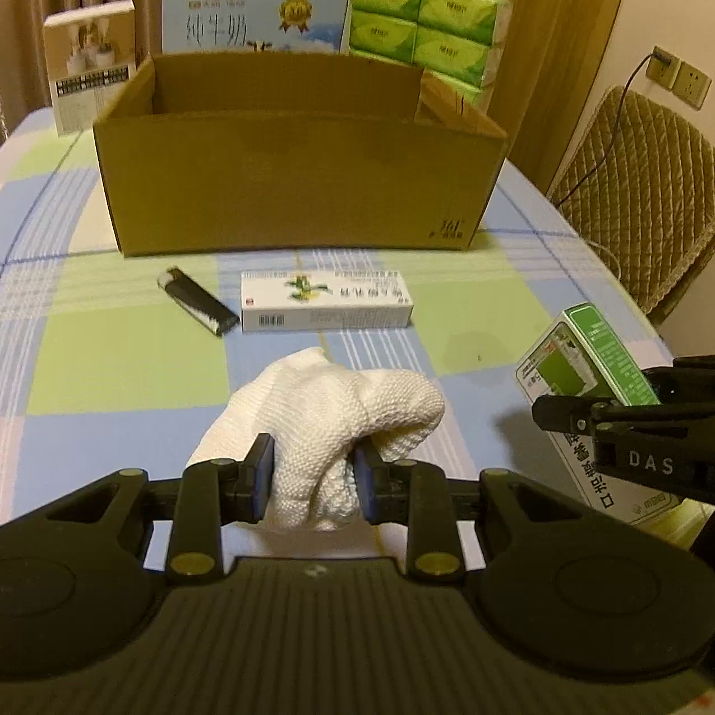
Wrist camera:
the white medicine box at (327, 300) physical width = 45 millimetres.
the black lighter at (197, 303) distance from the bunched white knitted glove at (338, 401) = 200 millimetres.
the padded chair depth = 632 millimetres.
deeper of the bunched white knitted glove and the open cardboard box at (299, 171) = The open cardboard box.
the white medicine box at (327, 300) maximum length = 125 millimetres.
